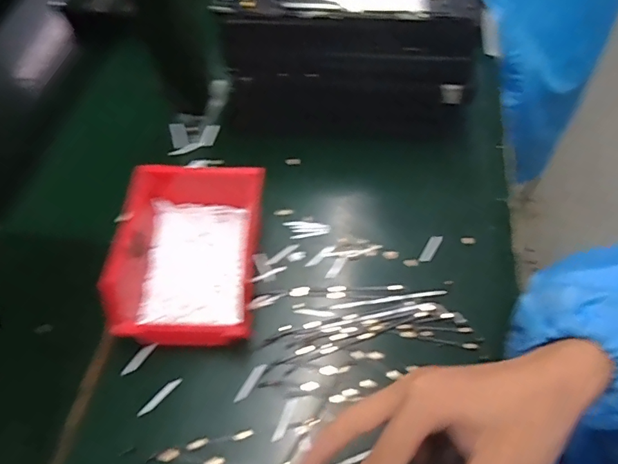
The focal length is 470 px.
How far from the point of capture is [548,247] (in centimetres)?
136.9

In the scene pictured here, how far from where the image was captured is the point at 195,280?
0.410 m

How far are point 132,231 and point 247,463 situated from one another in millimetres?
204

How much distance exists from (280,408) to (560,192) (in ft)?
3.958

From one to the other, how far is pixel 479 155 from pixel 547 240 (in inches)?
39.94

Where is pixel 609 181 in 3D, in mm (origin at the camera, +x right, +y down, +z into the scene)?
(809, -136, 1216)

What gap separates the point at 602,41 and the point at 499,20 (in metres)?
0.202

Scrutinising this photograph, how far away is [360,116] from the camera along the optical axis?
49.2 cm

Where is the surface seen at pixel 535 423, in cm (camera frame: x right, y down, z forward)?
(10.9, 9.2, 21.8)

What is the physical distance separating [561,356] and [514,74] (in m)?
0.578

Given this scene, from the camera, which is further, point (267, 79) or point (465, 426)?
point (267, 79)

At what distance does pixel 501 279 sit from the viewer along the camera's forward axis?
433 millimetres

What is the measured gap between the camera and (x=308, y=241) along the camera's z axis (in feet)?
1.504

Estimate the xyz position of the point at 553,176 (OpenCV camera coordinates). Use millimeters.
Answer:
(687, -155, 1277)

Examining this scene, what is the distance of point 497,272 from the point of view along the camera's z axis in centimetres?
43.7

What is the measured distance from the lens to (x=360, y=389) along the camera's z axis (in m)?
0.381

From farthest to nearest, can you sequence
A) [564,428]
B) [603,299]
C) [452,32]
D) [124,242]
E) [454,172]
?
[454,172]
[452,32]
[124,242]
[603,299]
[564,428]

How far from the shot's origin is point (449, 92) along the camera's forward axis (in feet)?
1.545

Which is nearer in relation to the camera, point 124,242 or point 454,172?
point 124,242

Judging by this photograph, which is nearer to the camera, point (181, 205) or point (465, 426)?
point (465, 426)

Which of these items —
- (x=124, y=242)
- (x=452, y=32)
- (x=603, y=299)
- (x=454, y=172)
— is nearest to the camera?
(x=603, y=299)

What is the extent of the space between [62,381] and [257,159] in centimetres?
27.6

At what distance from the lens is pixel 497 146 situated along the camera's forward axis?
1.696 ft
